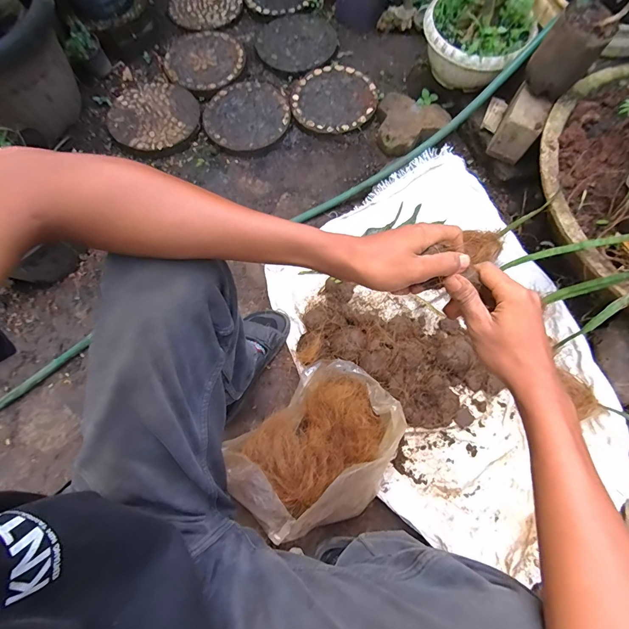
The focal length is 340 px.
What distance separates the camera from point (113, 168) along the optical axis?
24.1cm

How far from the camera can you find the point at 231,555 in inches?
16.69

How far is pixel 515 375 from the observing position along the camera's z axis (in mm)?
293

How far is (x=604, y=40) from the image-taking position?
0.629 meters

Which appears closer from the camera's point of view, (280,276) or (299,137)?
(280,276)

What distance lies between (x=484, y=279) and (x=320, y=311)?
0.444 meters

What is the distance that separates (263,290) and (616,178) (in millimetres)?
715

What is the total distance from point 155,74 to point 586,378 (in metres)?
1.375

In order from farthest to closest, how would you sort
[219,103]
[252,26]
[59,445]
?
[252,26] → [219,103] → [59,445]

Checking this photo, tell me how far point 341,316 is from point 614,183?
0.551 m

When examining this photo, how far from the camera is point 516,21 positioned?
807 mm

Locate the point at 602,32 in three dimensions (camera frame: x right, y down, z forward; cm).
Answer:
(53.3, -52.4, 62.8)

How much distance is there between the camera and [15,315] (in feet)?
2.539

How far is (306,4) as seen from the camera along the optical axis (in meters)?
1.059

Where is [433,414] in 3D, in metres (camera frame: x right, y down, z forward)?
(0.248, 0.209, 0.708)

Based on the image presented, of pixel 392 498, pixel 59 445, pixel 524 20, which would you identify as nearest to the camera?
pixel 392 498

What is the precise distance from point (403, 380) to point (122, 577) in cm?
53.9

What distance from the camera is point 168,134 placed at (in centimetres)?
93.3

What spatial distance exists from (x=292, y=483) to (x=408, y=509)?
22.8 centimetres

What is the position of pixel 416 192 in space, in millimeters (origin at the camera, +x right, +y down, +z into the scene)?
(254, -303, 840)

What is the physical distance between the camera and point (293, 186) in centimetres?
94.5

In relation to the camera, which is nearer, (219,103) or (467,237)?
(467,237)

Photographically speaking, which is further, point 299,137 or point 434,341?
point 299,137
